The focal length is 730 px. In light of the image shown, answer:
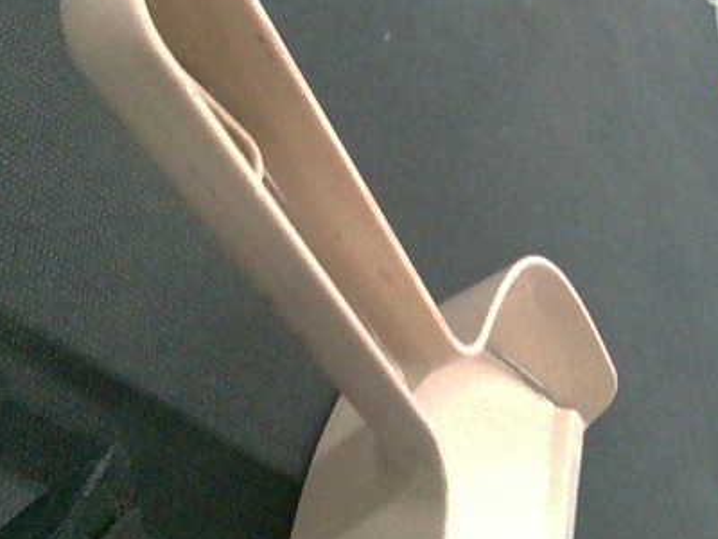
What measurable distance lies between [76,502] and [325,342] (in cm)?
5.4

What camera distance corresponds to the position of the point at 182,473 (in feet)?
0.595

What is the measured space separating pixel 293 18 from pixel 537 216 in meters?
0.182

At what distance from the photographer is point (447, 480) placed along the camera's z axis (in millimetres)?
160

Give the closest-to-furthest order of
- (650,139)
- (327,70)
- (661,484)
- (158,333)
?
(158,333)
(327,70)
(661,484)
(650,139)

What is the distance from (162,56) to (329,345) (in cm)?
6.1

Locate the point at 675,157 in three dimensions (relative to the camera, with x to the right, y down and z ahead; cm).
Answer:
(29.5, -10.5, 66.5)

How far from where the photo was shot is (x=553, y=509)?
0.293 m

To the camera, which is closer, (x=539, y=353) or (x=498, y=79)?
(x=539, y=353)

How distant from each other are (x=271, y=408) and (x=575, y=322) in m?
0.125

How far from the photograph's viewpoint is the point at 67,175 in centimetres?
18.2

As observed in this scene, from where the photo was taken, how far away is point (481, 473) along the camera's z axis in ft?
0.876

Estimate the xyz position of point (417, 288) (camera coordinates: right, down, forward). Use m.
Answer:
(0.013, 0.004, 0.163)

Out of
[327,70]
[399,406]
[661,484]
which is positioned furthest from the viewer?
[661,484]

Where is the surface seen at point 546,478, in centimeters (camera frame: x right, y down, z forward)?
(7.7, 8.6, 29.4)

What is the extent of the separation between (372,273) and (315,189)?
1.05 inches

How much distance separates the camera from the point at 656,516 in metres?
0.386

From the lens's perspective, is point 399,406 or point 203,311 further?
point 203,311

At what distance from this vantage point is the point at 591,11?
0.604m

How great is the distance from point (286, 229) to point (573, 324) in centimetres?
18.8

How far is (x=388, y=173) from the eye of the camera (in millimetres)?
292

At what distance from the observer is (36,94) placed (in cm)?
18.3

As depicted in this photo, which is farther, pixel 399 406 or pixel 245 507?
pixel 245 507
